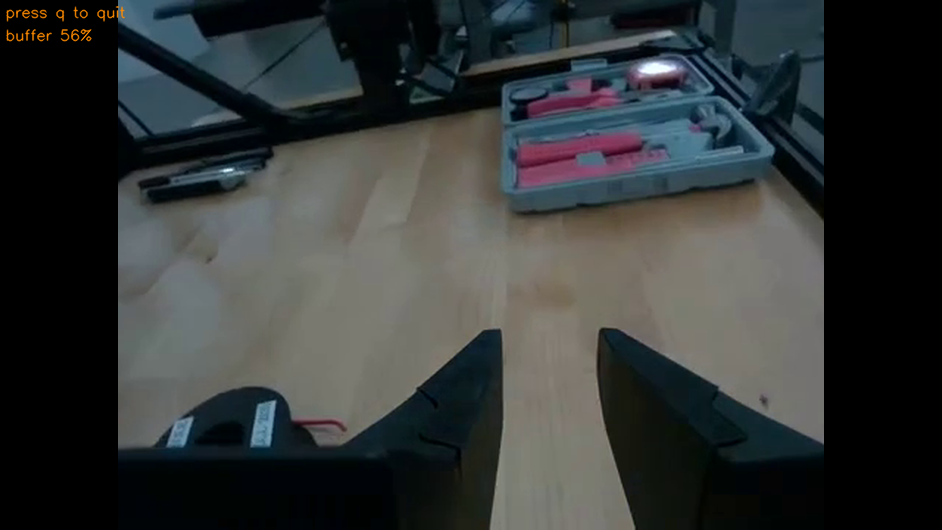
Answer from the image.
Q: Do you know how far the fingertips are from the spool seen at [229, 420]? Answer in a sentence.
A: The spool seen at [229, 420] lies roughly 19.2 cm from the fingertips.
